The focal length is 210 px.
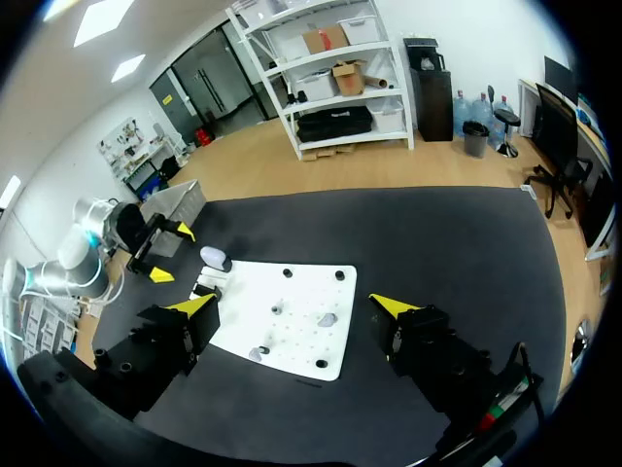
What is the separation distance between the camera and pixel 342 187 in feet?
5.195

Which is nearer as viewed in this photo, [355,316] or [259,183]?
[355,316]

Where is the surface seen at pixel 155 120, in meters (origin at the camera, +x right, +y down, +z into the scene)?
(-3.035, -2.243, 3.108)

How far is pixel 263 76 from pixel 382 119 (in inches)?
42.97

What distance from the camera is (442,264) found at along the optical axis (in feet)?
0.762

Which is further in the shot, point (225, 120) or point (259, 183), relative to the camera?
point (225, 120)

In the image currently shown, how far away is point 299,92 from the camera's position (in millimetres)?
1609

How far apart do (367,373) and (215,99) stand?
174.06 inches

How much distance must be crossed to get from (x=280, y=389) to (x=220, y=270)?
0.242m

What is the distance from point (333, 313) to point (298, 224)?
0.186m

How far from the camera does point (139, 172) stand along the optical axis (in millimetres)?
2927

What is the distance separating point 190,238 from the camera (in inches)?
14.05

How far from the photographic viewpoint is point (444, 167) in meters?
1.313

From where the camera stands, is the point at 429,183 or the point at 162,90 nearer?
the point at 429,183

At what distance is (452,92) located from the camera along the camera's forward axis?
1.152m

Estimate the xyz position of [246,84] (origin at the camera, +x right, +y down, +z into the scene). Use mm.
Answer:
(-971, -2617, 3033)

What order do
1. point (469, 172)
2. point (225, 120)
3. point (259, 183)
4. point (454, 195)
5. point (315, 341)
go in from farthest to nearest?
point (225, 120)
point (259, 183)
point (469, 172)
point (454, 195)
point (315, 341)

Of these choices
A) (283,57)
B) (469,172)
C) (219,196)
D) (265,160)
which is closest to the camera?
(469,172)

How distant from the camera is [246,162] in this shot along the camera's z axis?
99.09 inches

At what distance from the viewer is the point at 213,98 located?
3.247m

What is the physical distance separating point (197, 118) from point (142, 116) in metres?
1.265

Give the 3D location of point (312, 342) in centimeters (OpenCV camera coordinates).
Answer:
(1.7, 14.6, 22.9)

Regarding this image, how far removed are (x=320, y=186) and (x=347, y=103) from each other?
3.347 ft
